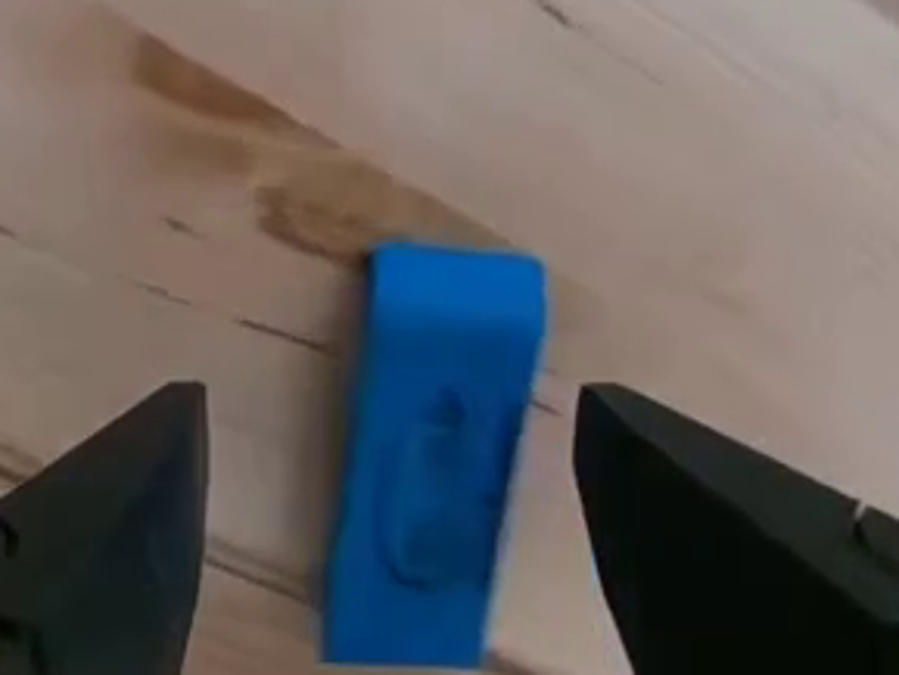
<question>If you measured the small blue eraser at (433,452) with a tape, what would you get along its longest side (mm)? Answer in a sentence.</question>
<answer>The object referred to as the small blue eraser at (433,452) is roughly 51 millimetres long.</answer>
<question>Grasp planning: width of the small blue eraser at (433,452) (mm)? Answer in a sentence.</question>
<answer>The small blue eraser at (433,452) is approximately 20 millimetres in width.</answer>
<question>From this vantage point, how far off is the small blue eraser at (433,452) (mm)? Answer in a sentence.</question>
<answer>The range from the camera to the small blue eraser at (433,452) is 115 millimetres.</answer>
